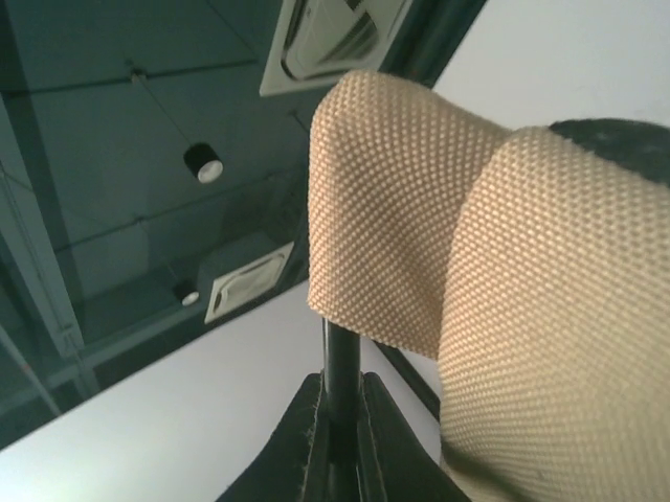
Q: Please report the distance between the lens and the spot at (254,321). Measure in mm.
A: Maybe 943 mm.
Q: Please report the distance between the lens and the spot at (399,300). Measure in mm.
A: Maybe 83 mm.
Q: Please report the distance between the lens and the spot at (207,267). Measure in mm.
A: Maybe 3660 mm.
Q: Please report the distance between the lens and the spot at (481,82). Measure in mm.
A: Maybe 609 mm.
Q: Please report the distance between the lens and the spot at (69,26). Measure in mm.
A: Maybe 2076 mm.
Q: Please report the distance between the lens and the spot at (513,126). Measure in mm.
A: Maybe 597 mm.
